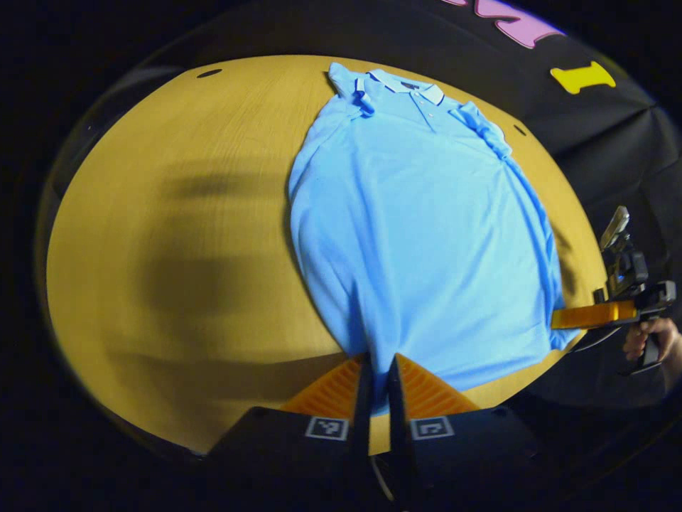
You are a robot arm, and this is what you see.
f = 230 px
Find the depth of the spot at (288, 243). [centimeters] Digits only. 14.5
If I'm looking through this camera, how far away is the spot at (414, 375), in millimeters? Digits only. 100
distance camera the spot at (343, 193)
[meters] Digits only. 0.167
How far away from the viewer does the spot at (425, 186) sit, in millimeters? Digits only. 192
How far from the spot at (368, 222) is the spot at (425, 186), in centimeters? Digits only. 8.1
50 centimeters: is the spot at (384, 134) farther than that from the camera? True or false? false
